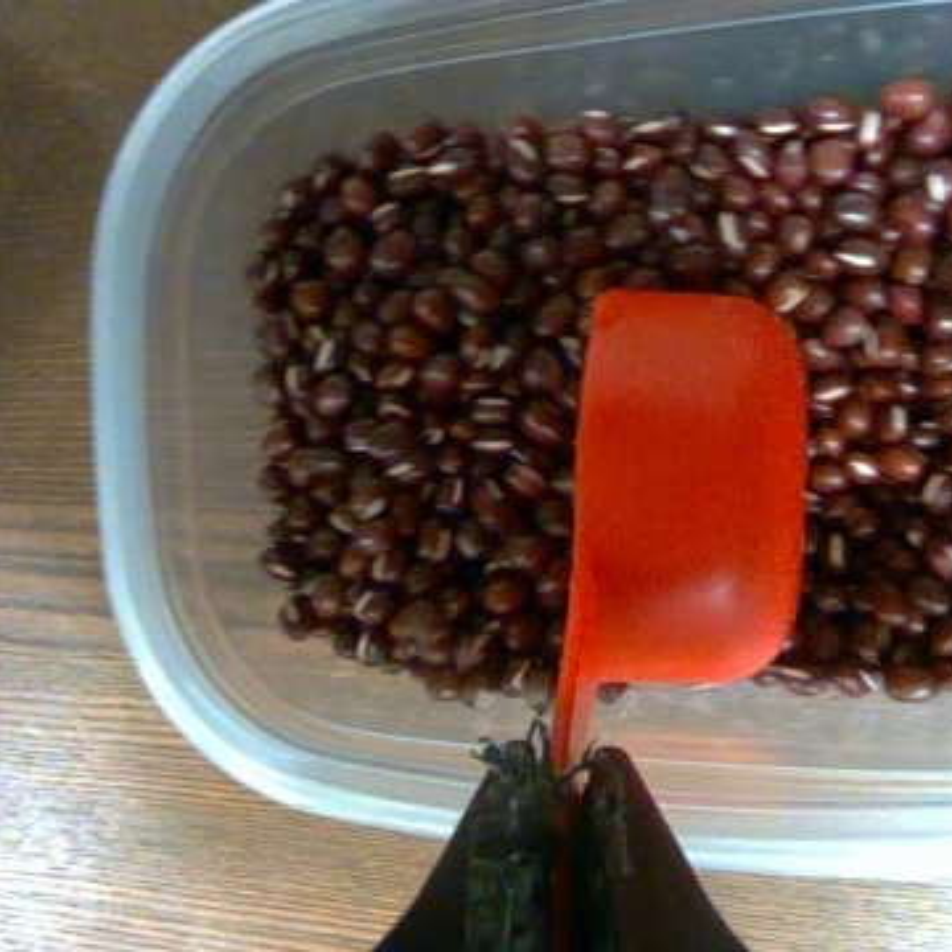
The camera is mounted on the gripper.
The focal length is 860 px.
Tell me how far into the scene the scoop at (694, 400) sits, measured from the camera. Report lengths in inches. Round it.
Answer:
4
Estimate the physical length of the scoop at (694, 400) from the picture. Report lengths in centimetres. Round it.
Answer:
5
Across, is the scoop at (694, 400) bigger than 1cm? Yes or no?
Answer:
yes
